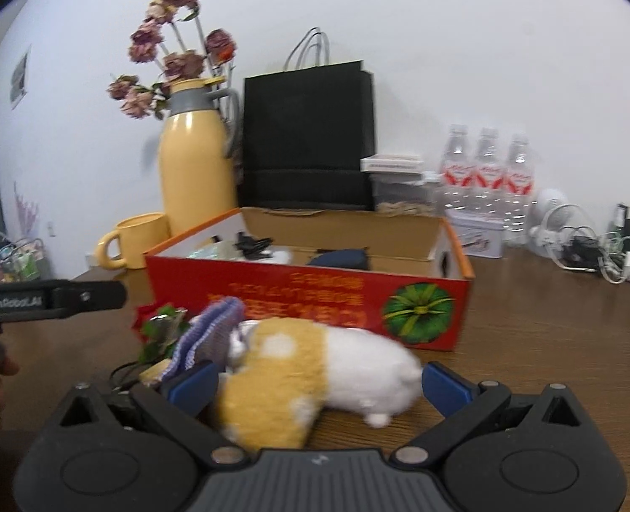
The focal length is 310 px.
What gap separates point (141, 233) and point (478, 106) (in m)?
0.662

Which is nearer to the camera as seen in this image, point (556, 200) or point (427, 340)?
point (427, 340)

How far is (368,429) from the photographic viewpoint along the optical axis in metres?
0.179

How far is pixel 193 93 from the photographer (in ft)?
1.526

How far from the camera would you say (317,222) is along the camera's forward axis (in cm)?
48.4

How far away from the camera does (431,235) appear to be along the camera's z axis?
43.7 cm

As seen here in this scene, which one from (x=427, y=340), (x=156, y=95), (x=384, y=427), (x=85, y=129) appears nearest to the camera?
(x=384, y=427)

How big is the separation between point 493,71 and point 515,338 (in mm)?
528

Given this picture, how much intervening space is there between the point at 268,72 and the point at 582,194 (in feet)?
2.437

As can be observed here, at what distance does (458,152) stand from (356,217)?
267 millimetres

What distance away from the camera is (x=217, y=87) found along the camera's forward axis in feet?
1.730

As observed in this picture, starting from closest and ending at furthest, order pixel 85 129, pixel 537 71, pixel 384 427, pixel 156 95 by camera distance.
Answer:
pixel 384 427 < pixel 537 71 < pixel 156 95 < pixel 85 129

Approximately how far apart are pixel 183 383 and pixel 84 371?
22.9cm

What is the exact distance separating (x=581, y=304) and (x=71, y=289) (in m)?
0.537

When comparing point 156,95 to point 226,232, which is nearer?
point 226,232

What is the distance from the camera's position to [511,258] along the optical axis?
1.569 feet

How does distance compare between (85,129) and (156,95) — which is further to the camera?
(85,129)

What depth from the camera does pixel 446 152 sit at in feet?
1.830

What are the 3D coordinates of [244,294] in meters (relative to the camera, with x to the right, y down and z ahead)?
(-0.065, 0.035, 0.286)

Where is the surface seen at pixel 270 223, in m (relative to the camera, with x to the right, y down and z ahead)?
(-0.073, -0.054, 0.507)

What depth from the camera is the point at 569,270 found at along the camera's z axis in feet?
1.384

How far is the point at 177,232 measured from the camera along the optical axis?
51.7cm

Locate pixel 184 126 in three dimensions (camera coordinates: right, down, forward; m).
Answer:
(-0.222, -0.227, 0.472)
